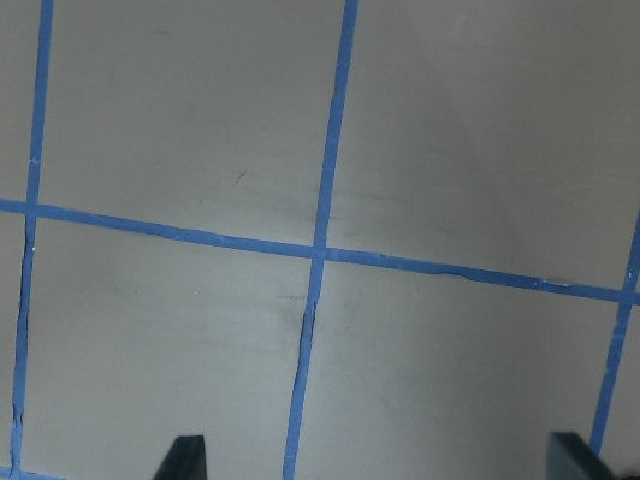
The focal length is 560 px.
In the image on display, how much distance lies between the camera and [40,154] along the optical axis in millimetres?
458

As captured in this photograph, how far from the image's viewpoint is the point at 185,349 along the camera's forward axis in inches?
18.25

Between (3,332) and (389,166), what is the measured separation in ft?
1.17

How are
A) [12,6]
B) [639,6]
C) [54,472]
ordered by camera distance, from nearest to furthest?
[639,6] < [12,6] < [54,472]

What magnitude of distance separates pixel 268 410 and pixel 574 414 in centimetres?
24.6

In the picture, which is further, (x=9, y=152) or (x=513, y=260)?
(x=9, y=152)

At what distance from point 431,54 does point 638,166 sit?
0.576 ft

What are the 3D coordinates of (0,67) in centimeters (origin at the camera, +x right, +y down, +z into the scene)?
(-25.7, -13.9, 45.3)

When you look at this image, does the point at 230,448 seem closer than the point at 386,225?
No

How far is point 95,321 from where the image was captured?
46.9cm

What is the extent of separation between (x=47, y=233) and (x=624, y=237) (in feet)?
1.51

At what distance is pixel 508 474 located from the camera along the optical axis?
44.7cm

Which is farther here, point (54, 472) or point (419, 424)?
point (54, 472)

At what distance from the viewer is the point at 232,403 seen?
465 millimetres

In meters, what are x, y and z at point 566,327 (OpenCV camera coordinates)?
(0.192, 0.068, 0.429)

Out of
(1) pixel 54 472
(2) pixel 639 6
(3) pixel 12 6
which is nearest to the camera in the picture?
(2) pixel 639 6

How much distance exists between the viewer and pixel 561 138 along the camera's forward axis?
1.358 feet

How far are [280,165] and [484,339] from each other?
0.21 m

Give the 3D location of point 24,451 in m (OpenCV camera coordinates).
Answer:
(-0.259, 0.186, 0.490)

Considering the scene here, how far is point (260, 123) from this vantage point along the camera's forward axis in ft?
1.43

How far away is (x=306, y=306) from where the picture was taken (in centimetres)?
44.9

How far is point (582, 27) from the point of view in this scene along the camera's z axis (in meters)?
0.40

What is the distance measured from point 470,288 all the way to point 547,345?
0.08 meters
